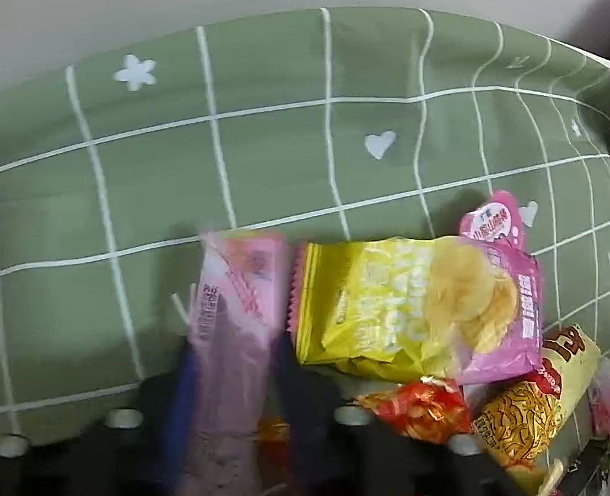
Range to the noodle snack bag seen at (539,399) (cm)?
13.1 centimetres
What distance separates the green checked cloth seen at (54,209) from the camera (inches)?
4.7 inches
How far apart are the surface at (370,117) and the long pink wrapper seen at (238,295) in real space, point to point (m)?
0.098 metres
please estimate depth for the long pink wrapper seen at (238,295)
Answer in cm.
12.0 centimetres
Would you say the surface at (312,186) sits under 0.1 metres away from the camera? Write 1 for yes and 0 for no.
0
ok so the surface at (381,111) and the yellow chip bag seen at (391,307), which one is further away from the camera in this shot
the surface at (381,111)
